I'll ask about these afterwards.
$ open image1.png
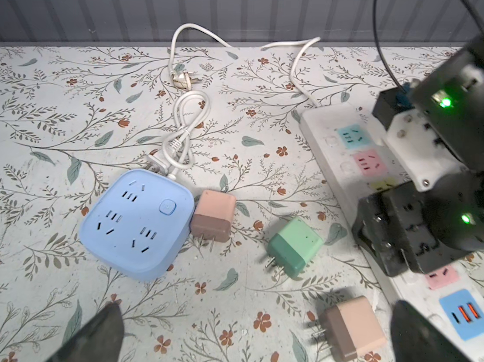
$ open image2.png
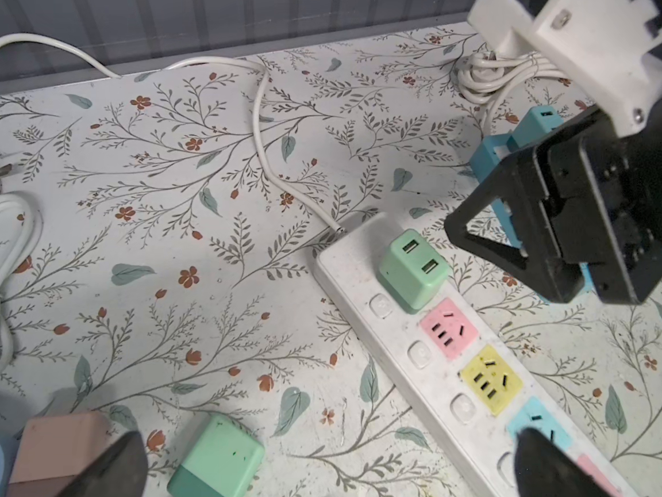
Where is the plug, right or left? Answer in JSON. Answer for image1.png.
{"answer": "right"}
